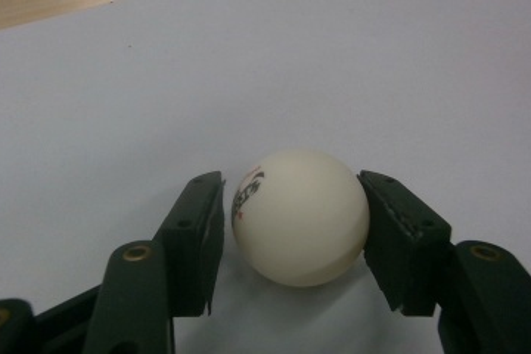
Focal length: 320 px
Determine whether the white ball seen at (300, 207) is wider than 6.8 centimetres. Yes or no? no
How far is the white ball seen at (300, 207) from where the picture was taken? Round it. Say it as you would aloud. seven centimetres
